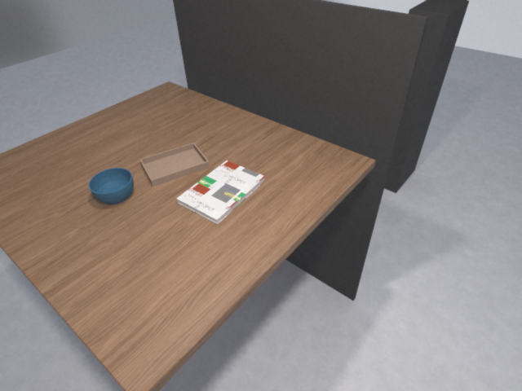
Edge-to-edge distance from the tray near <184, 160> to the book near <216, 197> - 3.4 cm
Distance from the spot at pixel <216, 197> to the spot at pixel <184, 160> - 23.2 cm
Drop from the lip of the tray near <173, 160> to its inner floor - 1.9 cm
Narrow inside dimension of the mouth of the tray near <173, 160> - 11.7 cm
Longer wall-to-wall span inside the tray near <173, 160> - 17.2 cm
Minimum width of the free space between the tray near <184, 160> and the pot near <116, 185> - 4.5 cm
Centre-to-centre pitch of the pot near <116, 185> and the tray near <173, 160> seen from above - 19.6 cm
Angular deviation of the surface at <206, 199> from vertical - 90°
